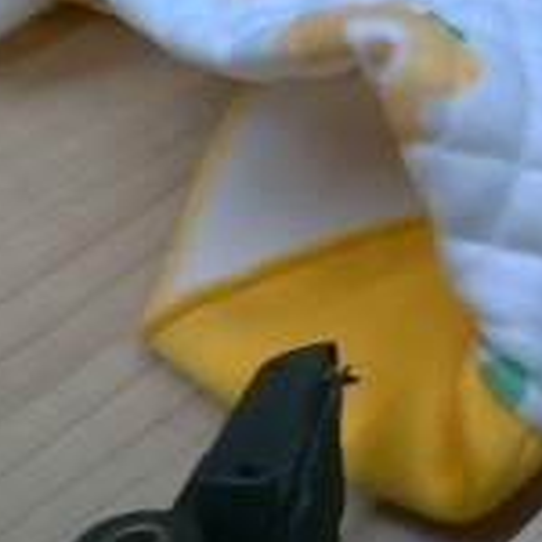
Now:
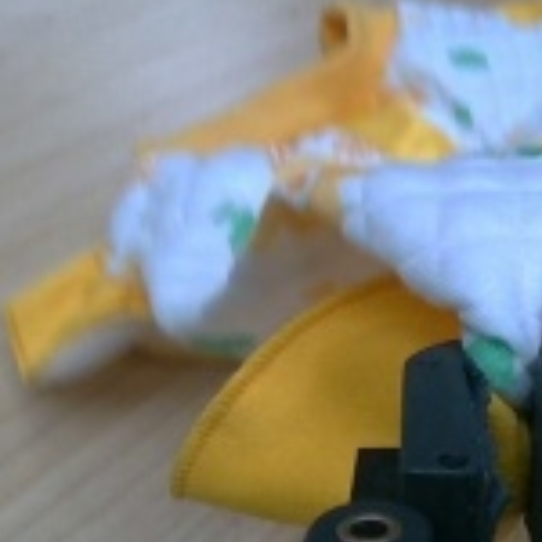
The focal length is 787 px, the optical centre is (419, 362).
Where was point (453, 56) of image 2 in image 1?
out of view
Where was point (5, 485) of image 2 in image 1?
[48, 362]
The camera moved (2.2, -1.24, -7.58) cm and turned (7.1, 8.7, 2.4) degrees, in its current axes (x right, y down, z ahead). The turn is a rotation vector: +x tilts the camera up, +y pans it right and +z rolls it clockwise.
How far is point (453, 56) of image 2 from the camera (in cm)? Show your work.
Same point in image 1: out of view, so can't triangulate
Depth ≈ 25.2 cm
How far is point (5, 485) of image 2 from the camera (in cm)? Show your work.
Same point in image 1: (48, 362)
Lens distortion: small
Without the rotation = (48, 362) rotated by (-7.1, -8.7, -2.4) degrees = (-113, 485)
Parallax in x = -113 − 5 = -118 px
Pixels from centre = -113 − 419 = -532 px
Depth = (focal length × move right − pixels from centre × move ahead) ÷ parallax = (787 × 2.2 − (-532) × (-7.58)) ÷ (-118) = (1731.4 − 4032.56) ÷ (-118) = -2301.16 ÷ (-118) = 19.5 cm
